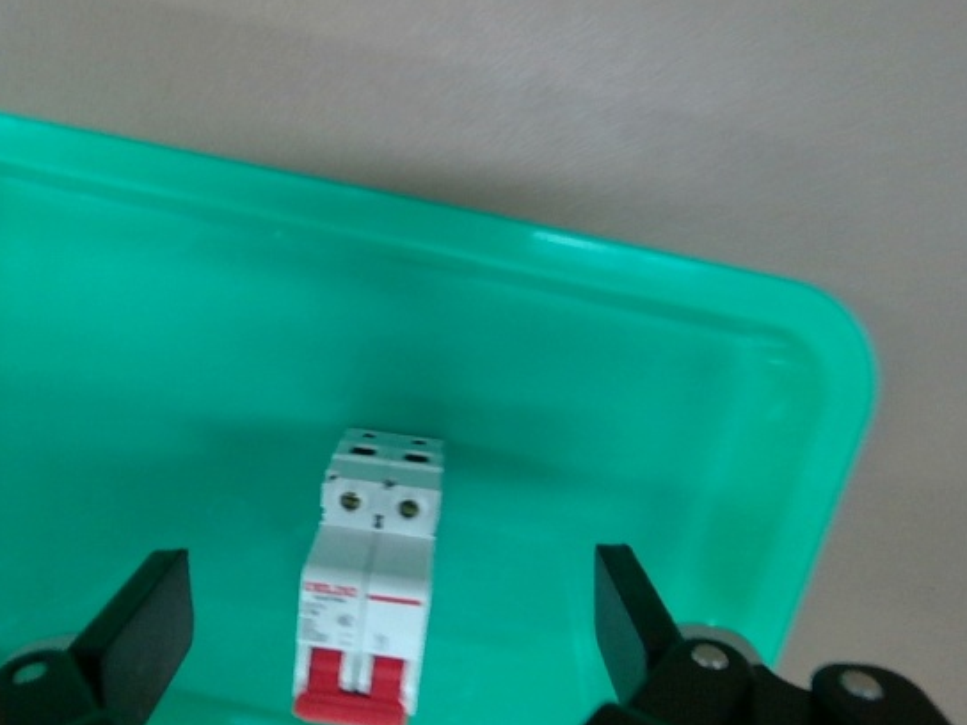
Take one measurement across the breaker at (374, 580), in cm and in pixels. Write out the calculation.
Actual span: about 3.5 cm
Opposite edges: (303, 573), (430, 587)
Apparent span = sqrt((430 - 303)^2 + (587 - 573)^2) = 128 px
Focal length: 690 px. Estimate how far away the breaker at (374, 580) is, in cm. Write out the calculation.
Distance = focal length * actual span / apparent span = 690 * 3.5 / 128 = 18.9 cm
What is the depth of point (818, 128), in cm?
21.7
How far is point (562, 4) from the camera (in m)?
0.212
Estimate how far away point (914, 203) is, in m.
0.221
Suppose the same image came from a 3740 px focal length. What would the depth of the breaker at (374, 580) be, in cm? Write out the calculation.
Distance = focal length * actual span / apparent span = 3740 * 3.5 / 128 = 102.3 cm
